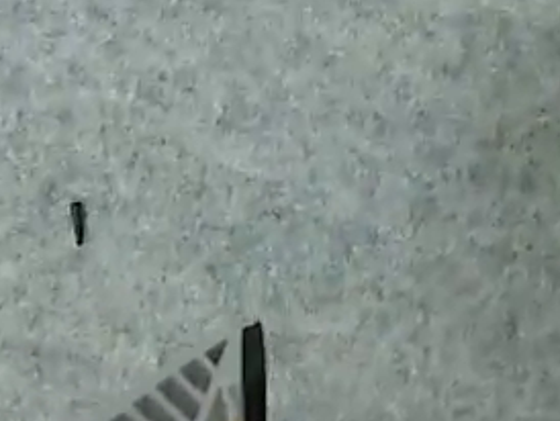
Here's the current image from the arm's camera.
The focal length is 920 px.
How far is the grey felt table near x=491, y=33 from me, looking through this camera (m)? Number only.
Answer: 0.301
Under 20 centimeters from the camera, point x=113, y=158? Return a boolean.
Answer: False
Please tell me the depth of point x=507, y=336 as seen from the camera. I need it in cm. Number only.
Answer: 30.2
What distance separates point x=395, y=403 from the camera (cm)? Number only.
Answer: 29.4
